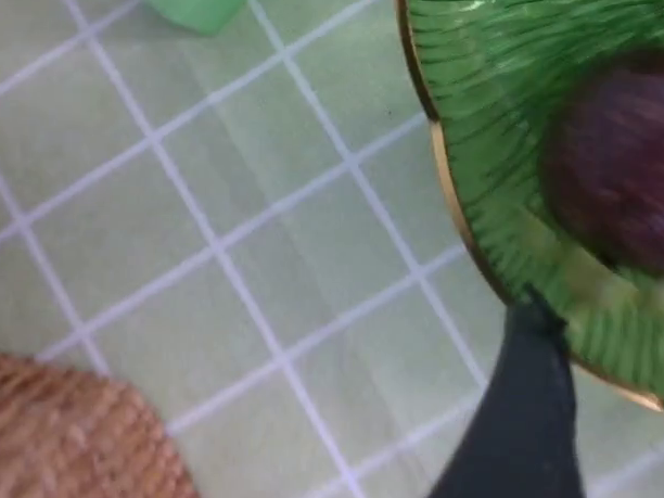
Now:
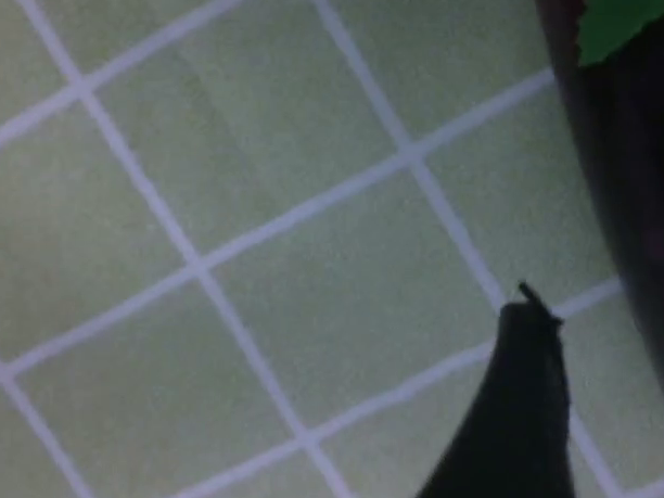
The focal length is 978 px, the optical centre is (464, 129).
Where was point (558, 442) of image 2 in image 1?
on the gripper
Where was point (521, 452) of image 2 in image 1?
on the gripper
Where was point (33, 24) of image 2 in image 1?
out of view
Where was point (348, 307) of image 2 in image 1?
out of view
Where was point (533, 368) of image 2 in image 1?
on the gripper
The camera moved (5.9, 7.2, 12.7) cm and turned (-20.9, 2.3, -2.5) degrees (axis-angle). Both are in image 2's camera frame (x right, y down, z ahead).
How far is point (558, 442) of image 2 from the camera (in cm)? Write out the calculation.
In image 1: it moves with the camera, so can't triangulate
Estimated depth ≈ 8.9 cm
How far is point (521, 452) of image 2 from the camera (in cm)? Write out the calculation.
In image 1: it moves with the camera, so can't triangulate
Estimated depth ≈ 8.7 cm
